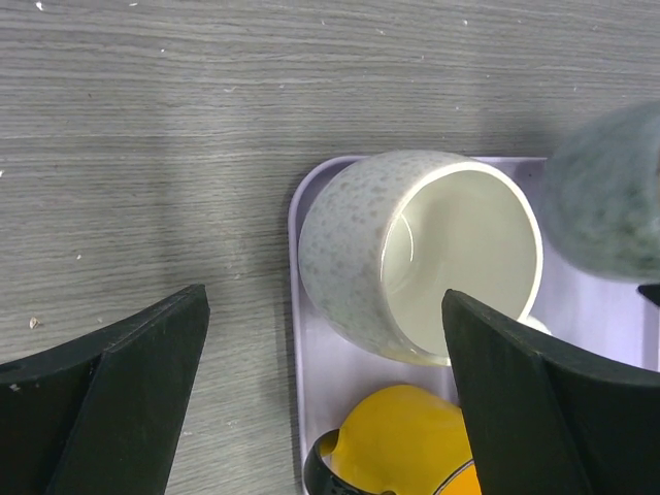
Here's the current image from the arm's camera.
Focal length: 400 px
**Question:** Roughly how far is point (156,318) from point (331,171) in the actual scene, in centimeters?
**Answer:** Roughly 13.3 centimeters.

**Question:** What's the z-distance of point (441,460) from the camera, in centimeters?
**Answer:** Depth: 16.9 centimeters.

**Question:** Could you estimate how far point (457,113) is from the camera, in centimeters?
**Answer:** Estimated at 25.1 centimeters.

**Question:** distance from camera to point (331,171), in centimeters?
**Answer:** Maybe 21.6 centimeters.

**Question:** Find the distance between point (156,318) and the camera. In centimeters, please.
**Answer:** About 10.7 centimeters.

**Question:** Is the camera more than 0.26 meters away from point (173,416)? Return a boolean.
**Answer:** False

